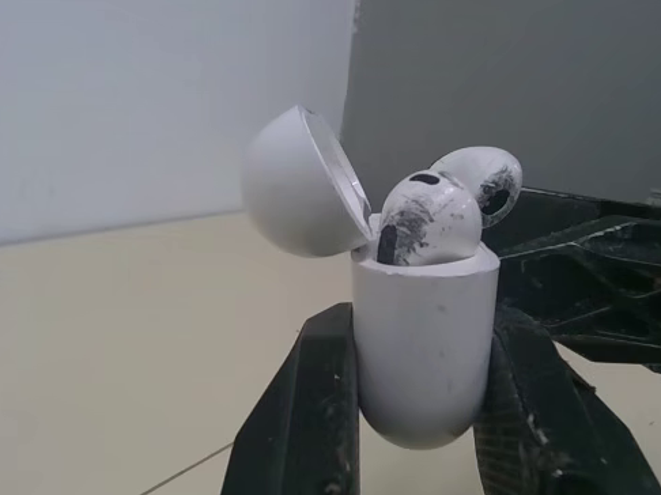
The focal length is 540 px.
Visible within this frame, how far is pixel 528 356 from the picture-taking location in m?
0.070

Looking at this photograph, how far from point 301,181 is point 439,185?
0.019 meters

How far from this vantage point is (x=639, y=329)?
0.084 m

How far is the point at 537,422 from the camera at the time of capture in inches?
2.35

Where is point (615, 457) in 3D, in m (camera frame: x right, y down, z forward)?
(0.033, 0.025, 0.059)

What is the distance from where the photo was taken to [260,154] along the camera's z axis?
0.237ft

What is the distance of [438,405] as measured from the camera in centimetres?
7.2

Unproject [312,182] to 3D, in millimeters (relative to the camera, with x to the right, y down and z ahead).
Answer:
(-2, -8, 70)

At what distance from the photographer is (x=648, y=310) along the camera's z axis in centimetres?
8.3

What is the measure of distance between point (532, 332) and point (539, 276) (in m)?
0.012

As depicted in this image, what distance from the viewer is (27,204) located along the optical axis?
1.858 feet

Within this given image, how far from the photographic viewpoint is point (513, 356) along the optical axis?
0.070m

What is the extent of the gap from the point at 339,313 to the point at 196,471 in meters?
0.226

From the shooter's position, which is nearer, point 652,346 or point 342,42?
point 652,346

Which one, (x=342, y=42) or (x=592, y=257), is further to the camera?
(x=342, y=42)

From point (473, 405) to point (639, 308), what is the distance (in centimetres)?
3.4

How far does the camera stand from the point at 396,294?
0.228 feet

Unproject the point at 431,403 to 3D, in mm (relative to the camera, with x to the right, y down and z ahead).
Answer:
(14, 21, 71)

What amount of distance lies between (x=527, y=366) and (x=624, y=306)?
0.089 feet

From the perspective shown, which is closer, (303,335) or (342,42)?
(303,335)
